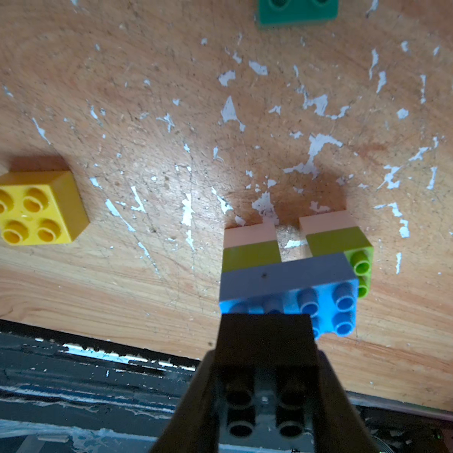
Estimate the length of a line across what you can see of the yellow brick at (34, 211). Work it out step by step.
Physical size ~ 3.6 cm
Edge pixels: (32, 171), (36, 244)
Size in the image = sqrt((36 - 32)**2 + (244 - 171)**2) = 73 px
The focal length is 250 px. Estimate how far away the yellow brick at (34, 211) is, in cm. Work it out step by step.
Distance from the camera = focal length * physical size / size in the image = 250 * 3.6 / 73 = 12.3 cm
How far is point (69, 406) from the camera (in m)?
0.236
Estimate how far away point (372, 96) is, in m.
0.133
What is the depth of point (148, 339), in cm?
20.2
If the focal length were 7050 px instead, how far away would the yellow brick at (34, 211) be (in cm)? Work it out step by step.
Distance from the camera = focal length * physical size / size in the image = 7050 * 3.6 / 73 = 347.7 cm
